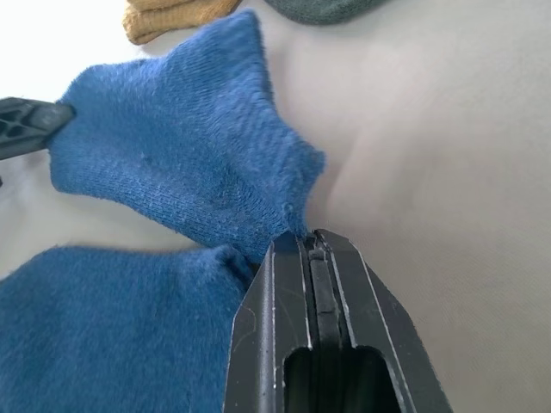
[request] From the camera, how far is point (268, 213) in mm? Just the number.
[reply] 100
[request] Say which is nearer to the lens: point (257, 282) or point (185, 280).
[reply] point (257, 282)
[request] nearer the camera? point (225, 243) or point (40, 137)
[reply] point (225, 243)
[request] Point (289, 204) vs point (316, 268): is the first one farther from the camera? Write 1 for yes and 0 for no.
[reply] 1
[request] How far are point (316, 268) and point (268, 213) from each other in mm? Just the number.
[reply] 32
[request] What is the direct line distance between point (289, 204) and point (257, 282) in mm? Just the number.
[reply] 29
